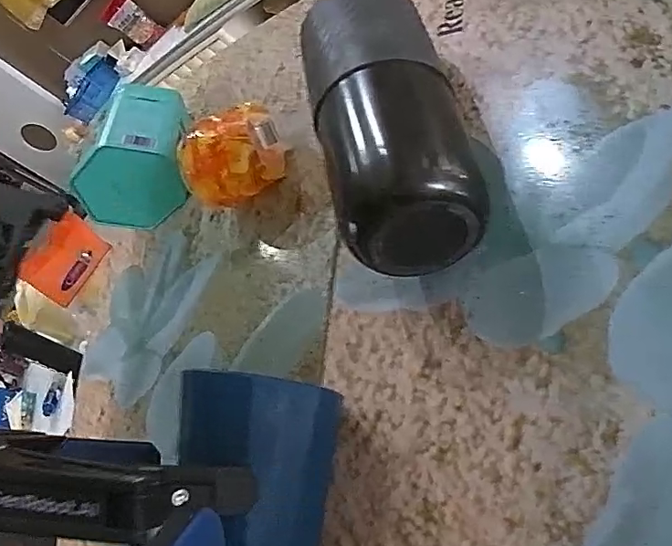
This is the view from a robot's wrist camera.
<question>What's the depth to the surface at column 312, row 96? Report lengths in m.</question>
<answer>Close to 0.283 meters.</answer>
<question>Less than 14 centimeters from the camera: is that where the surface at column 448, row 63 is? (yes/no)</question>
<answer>No.</answer>
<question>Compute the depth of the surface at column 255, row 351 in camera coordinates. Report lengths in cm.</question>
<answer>I'd say 33.0 centimeters.</answer>
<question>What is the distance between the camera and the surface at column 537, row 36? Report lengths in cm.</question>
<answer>Roughly 29.7 centimeters.</answer>
